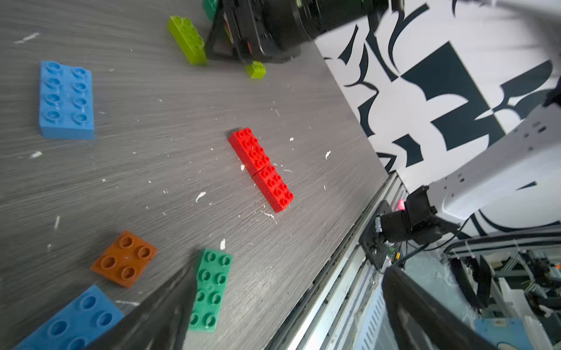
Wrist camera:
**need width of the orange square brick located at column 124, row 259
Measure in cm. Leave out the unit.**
3.2

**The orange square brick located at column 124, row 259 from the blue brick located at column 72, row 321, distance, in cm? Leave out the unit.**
4.0

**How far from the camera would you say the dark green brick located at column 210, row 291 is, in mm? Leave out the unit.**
189

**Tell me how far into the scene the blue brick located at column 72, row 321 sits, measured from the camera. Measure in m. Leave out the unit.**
0.129

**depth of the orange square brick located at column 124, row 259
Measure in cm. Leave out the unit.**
16.0

